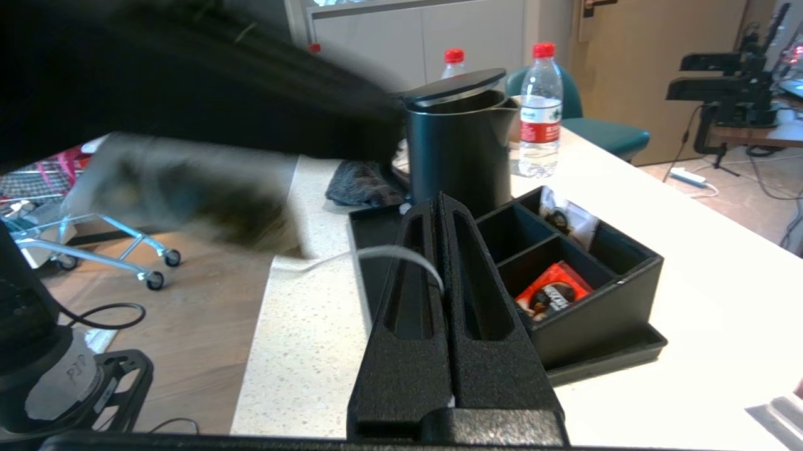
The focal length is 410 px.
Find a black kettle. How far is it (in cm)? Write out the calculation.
Location: (461, 113)
Opposite edges: (408, 148), (508, 141)
Size in the image = √((508 - 408)² + (148 - 141)²) = 100 px
Actual size ≈ 11.8 cm
Distance = focal length · actual size / size in the image = 410 · 11.8 / 100 = 48.4 cm
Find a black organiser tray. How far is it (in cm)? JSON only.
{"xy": [598, 339], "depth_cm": 33.6}
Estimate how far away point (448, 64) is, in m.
0.692
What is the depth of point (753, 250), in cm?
45.2
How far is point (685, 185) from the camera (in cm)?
222.6
